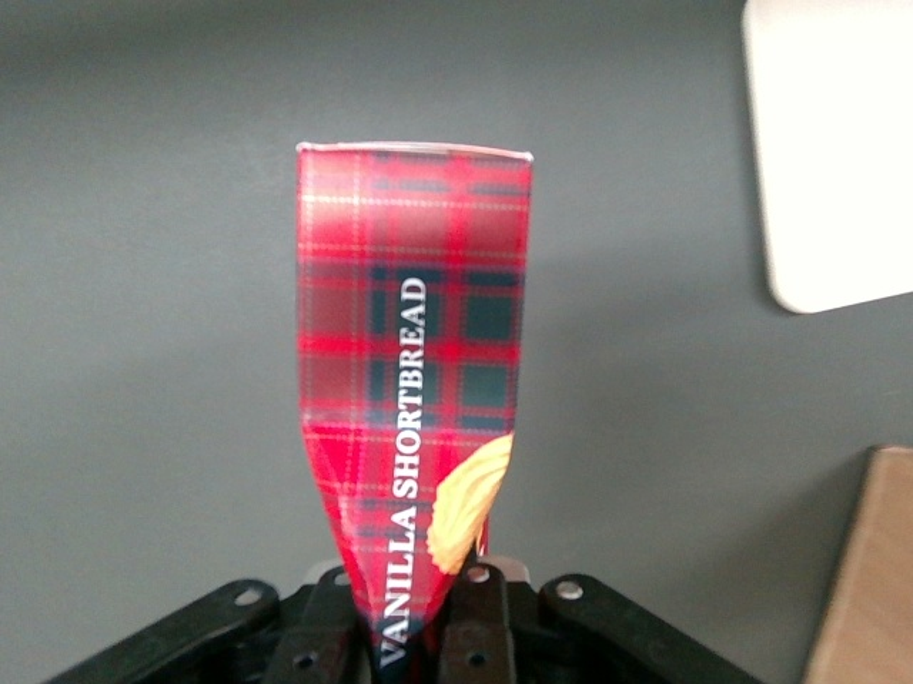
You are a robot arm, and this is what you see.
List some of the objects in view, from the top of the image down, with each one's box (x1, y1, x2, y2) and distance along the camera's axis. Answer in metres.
1. white rectangular board: [743, 0, 913, 314]; 0.428 m
2. brown wooden board: [805, 446, 913, 684]; 0.475 m

